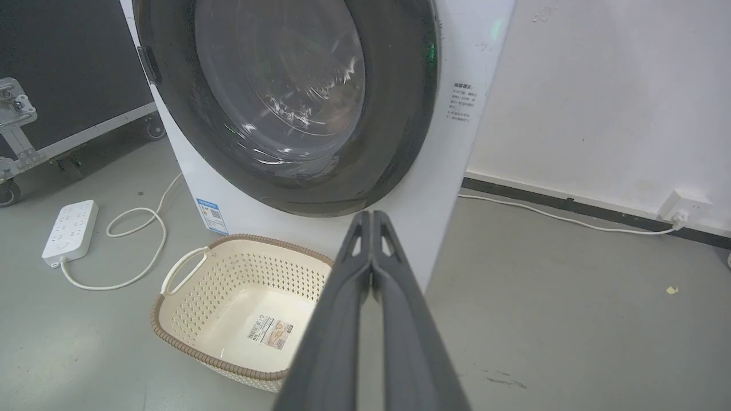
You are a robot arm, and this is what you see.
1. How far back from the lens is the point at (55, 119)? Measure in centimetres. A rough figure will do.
Roughly 83 centimetres.
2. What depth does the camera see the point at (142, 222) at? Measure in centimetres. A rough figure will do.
Roughly 83 centimetres.
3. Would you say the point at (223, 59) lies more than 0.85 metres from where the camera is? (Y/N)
N.
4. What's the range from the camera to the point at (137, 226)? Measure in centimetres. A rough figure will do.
Close to 81 centimetres.
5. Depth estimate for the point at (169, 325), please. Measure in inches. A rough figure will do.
Roughly 19 inches from the viewpoint.
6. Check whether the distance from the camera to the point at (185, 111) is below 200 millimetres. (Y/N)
N.
